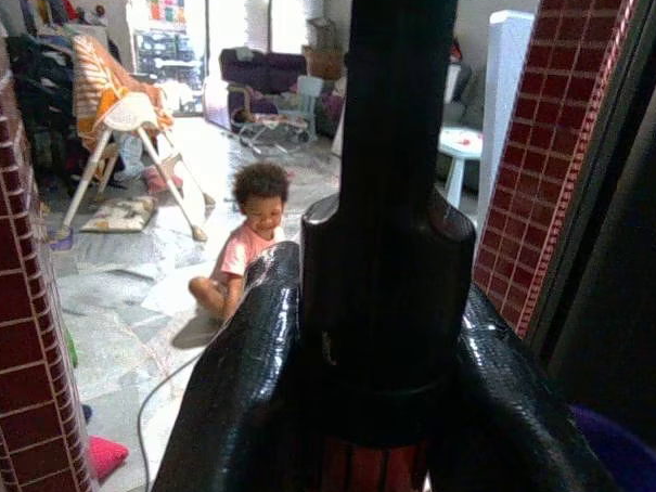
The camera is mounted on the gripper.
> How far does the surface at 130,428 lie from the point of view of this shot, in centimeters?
Somewhere near 110.3 centimeters.
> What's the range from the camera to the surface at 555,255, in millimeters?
943 millimeters or so.
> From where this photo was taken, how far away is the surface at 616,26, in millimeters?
760 millimeters, roughly.
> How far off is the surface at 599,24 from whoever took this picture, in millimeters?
779 millimeters, roughly.
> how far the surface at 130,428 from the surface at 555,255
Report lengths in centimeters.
Approximately 108.9 centimeters.
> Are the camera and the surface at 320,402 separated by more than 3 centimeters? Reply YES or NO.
YES
